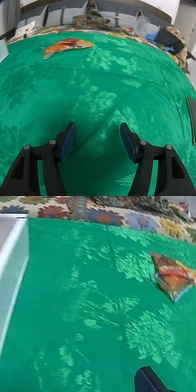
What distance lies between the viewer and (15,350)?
0.911ft

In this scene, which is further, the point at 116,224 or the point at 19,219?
the point at 116,224

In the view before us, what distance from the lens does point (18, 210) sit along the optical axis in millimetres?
831

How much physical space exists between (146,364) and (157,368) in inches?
0.82

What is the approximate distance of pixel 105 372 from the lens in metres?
0.28

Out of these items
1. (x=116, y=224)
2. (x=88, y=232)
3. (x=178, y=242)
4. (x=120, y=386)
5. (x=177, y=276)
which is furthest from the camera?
(x=116, y=224)

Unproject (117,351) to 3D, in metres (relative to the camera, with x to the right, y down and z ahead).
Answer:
(0.033, 0.089, 0.313)

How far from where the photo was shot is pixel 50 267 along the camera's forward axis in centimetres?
43.4

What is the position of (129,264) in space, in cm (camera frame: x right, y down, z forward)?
(7.8, -7.0, 49.6)

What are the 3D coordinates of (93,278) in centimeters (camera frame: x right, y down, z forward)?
(-0.9, -3.3, 43.3)

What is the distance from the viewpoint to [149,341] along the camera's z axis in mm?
340

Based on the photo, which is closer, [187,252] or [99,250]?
[99,250]

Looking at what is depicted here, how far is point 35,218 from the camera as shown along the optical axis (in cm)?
60.4

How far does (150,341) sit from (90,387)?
13.3 cm

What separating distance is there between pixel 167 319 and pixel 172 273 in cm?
13.6

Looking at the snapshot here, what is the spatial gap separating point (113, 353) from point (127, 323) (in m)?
0.07

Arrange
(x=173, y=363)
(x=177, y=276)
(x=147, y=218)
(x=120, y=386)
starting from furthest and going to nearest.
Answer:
1. (x=147, y=218)
2. (x=177, y=276)
3. (x=173, y=363)
4. (x=120, y=386)

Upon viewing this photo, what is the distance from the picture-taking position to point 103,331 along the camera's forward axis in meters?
0.34

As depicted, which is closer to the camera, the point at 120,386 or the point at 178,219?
the point at 120,386

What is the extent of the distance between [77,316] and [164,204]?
40.27 inches

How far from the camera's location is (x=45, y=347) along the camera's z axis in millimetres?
292

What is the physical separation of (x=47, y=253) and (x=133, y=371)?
0.33m

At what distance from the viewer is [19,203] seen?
2.957 feet
